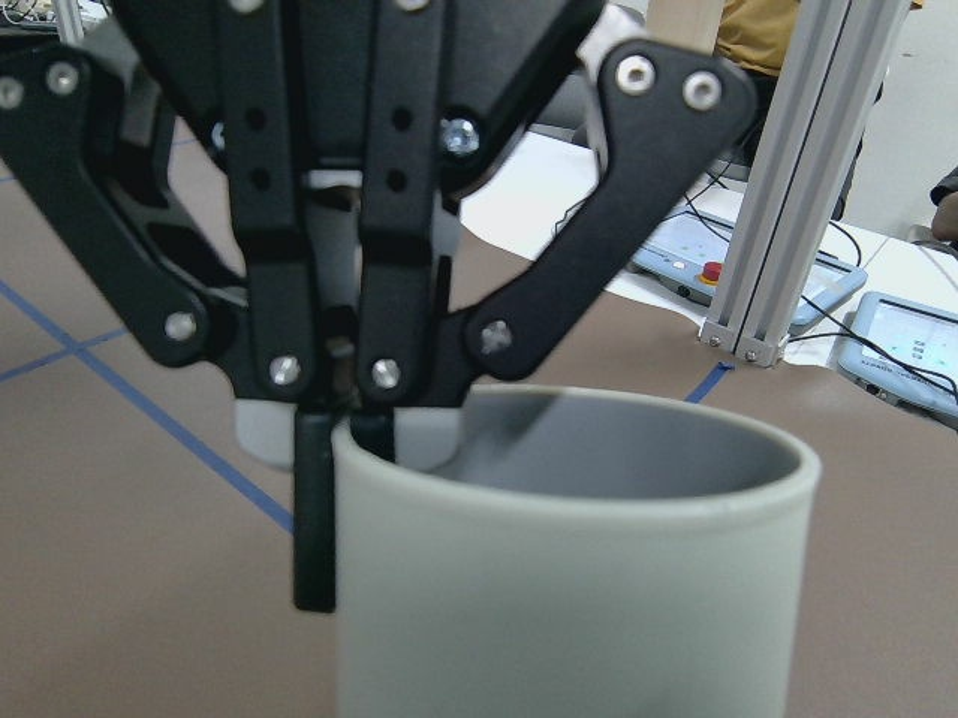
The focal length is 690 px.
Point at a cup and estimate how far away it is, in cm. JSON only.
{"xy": [596, 561], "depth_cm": 9.9}
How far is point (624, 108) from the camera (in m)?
0.113
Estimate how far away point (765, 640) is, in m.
0.112
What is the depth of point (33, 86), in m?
0.122
